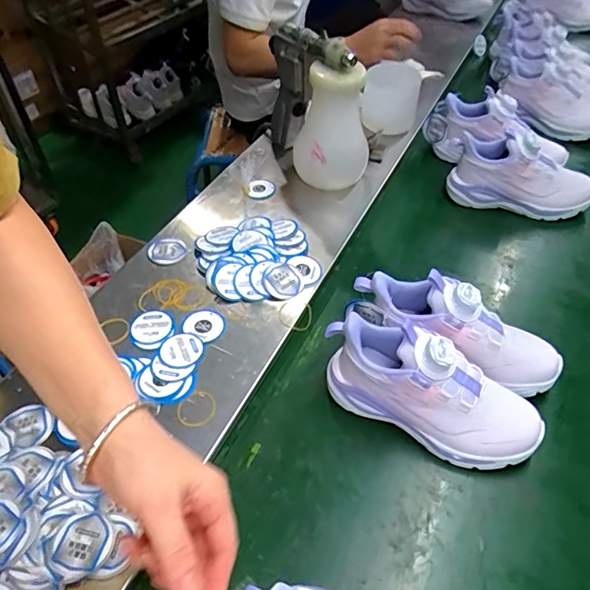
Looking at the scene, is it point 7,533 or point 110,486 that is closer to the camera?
point 110,486

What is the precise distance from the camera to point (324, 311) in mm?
611

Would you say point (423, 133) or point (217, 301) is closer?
point (217, 301)

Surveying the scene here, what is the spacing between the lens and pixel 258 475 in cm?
46.9

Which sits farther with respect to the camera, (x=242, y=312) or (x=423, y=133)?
(x=423, y=133)

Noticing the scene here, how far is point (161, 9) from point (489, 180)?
71.24 inches

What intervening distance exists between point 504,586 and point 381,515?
0.109m

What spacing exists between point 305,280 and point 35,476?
34.8cm

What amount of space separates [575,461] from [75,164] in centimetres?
218.7

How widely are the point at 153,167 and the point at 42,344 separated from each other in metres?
1.783

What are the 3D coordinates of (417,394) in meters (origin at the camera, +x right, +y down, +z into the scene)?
(0.112, 0.092, 0.448)

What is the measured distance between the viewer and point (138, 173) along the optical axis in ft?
6.596

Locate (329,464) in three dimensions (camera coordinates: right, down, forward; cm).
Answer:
(3.4, 16.6, 47.7)

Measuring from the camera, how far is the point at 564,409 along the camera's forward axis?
0.507 metres

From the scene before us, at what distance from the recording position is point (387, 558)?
42.0 cm

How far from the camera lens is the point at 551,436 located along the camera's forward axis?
0.487 metres

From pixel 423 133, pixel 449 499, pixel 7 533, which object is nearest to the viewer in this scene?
pixel 7 533

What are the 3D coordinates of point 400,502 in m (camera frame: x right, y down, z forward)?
(0.098, 0.191, 0.449)

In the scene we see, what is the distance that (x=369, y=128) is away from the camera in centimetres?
82.6

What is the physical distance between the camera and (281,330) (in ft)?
1.830

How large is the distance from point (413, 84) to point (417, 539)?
68.1 centimetres

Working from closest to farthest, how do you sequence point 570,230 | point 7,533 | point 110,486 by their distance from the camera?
point 110,486 < point 7,533 < point 570,230

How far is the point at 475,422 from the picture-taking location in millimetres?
448
